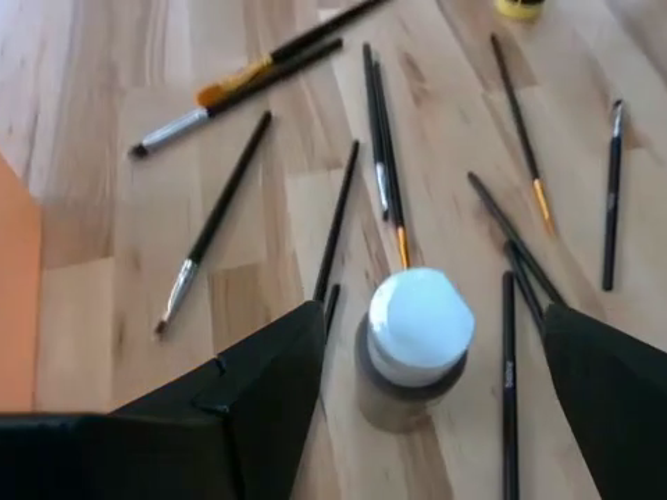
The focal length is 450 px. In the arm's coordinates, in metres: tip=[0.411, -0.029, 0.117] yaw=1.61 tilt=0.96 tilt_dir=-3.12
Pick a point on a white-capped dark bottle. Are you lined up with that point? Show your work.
White-capped dark bottle: at (416, 340)
Going straight down, the gripper lands at: (437, 334)
Gap right in the image: about -0.005 m
Gap up in the image: about -0.002 m
Image right, in the arm's axes = (cos(yaw), sin(yaw)) = (cos(1.61), sin(1.61)) = (-0.039, 0.999)
Image up, in the arm's axes = (-sin(yaw), cos(yaw)) = (-0.999, -0.039)
Move = gap right * image right + gap up * image up = -0.005 * (-0.039, 0.999) + (-0.002) * (-0.999, -0.039) = (0.002, -0.005) m
Goal = tip + move = (0.411, -0.029) + (0.002, -0.005) = (0.413, -0.034) m
Distance to move = sqrt(0.002^2 + (-0.005)^2) = 0.005 m
Lined up (within 0.02 m)? 0.005 < 0.02, so yes
